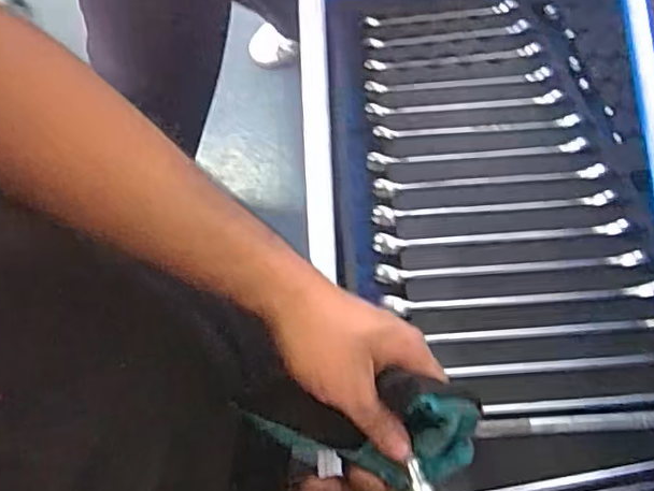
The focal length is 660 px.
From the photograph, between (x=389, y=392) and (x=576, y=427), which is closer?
(x=389, y=392)

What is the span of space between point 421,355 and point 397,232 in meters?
0.206

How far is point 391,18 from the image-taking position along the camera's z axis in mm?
639

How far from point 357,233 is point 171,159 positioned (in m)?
0.237

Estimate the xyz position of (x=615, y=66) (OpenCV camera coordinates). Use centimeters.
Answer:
(27.9, -17.3, 60.9)

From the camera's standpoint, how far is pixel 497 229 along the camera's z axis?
22.71 inches

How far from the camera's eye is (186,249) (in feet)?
1.259

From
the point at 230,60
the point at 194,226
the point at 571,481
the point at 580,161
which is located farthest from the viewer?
the point at 230,60

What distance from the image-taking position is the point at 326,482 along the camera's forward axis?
417 millimetres

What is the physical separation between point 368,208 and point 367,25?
185 millimetres

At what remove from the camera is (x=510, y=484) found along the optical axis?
0.521 metres

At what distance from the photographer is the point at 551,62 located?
23.84 inches

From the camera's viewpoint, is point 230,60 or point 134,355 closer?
point 134,355

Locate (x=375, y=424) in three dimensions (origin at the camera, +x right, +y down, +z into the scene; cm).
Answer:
(3.0, 10.7, 38.9)

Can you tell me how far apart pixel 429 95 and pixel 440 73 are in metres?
0.025

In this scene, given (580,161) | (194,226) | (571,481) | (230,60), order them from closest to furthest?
(194,226) → (571,481) → (580,161) → (230,60)

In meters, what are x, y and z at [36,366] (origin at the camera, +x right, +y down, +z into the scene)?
(-0.246, 0.105, 0.593)

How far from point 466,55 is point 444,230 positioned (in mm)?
176

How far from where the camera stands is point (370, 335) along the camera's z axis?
1.273 feet

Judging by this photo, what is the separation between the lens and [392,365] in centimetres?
38.8

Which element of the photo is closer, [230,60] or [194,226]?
[194,226]

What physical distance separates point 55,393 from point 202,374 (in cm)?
12.1

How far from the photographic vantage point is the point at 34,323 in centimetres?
60.4
